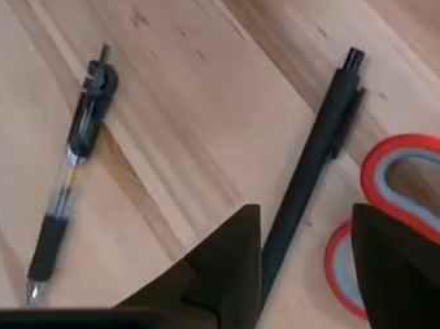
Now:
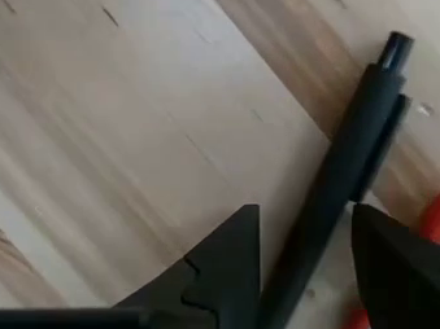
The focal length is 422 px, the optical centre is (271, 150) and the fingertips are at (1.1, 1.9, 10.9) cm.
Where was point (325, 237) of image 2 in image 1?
[313, 184]
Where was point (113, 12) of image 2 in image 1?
[203, 52]
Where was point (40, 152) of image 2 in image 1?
[165, 136]
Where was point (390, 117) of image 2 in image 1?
[349, 103]
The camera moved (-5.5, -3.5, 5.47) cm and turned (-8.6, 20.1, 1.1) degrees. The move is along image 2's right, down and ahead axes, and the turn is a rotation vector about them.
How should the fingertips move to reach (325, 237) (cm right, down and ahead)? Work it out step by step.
In image 1: (313, 184)
Lens distortion: small
With the camera's turn undone = (313, 184) rotated by (8.6, -20.1, -1.1) degrees = (162, 121)
Disparity in x = 162 - 325 = -163 px
Pixels from centre = 162 - 271 = -109 px
Depth = (focal length · move right - pixels from centre · move ahead) / disparity = (422 · (-5.5) - (-109) · 5.47) / (-163) = (-2321 - (-596.23)) / (-163) = -1724.77 / (-163) = 10.6 cm
Right of the camera = (x - centre x) · depth / focal length = (325 - 271) · 10.6 / 422 = 1.4 cm
Down from the camera = (y - centre y) · depth / focal length = (237 - 150) · 10.6 / 422 = 2.2 cm
Offset = (right, down, depth) - fingertips = (1.4, 2.2, 10.6) - (1.1, 1.9, 10.9) = (0.3, 0.3, -0.3) cm
Would closing now pinch that exact spot? yes
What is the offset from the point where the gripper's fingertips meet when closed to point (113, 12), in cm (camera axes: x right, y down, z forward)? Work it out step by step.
In image 1: (203, 52)
Lens distortion: small
With the camera's turn undone = (203, 52) rotated by (8.6, -20.1, -1.1) degrees = (23, -34)
Disparity in x = 23 - 113 = -90 px
Pixels from centre = 23 - 271 = -248 px
Depth = (focal length · move right - pixels from centre · move ahead) / disparity = (422 · (-5.5) - (-248) · 5.47) / (-90) = (-2321 - (-1356.56)) / (-90) = -964.44 / (-90) = 10.7 cm
Right of the camera = (x - centre x) · depth / focal length = (113 - 271) · 10.7 / 422 = -4.0 cm
Down from the camera = (y - centre y) · depth / focal length = (12 - 150) · 10.7 / 422 = -3.5 cm
Offset = (right, down, depth) - fingertips = (-4.0, -3.5, 10.7) - (1.1, 1.9, 10.9) = (-5.1, -5.4, -0.2) cm
Would closing now pinch that exact spot? no
